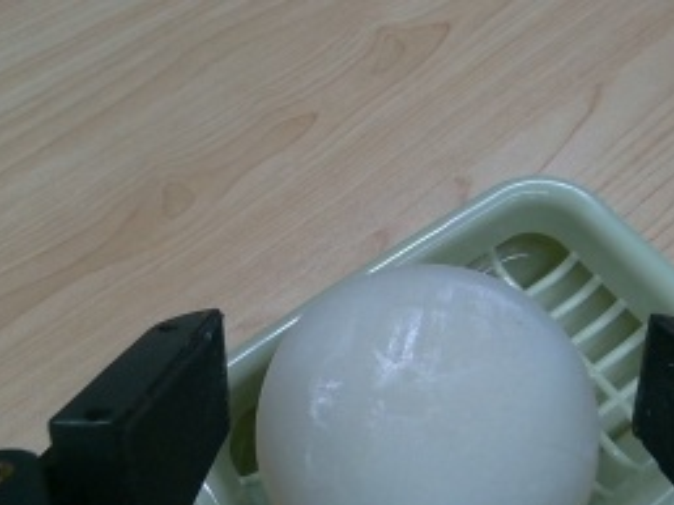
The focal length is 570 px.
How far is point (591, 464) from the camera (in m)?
0.10
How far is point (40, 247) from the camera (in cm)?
18.8
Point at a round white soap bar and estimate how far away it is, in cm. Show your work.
Position in the image: (427, 425)
Edge pixels: (265, 478), (592, 396)
Apparent span = sqrt((592 - 265)**2 + (478 - 396)**2) = 337 px
True span ~ 6.2 cm
Distance from the camera = focal length * true span / apparent span = 570 * 6.2 / 337 = 10.5 cm
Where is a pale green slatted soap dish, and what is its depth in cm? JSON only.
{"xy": [536, 234], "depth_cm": 15.1}
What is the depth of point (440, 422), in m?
0.10
